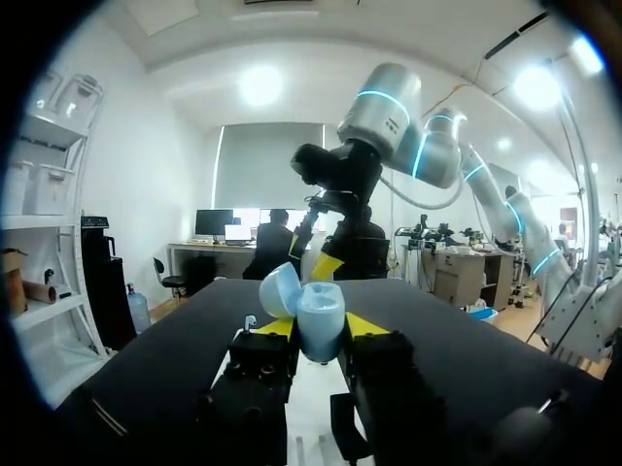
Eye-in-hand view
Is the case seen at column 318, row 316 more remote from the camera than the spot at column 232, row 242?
nope
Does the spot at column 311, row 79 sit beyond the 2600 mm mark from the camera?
nope
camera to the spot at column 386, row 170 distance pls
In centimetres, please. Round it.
279 cm
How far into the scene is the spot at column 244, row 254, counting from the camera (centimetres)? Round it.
253 cm
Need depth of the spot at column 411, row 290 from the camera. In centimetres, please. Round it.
58 cm
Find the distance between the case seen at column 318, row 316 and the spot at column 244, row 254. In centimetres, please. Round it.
263 cm
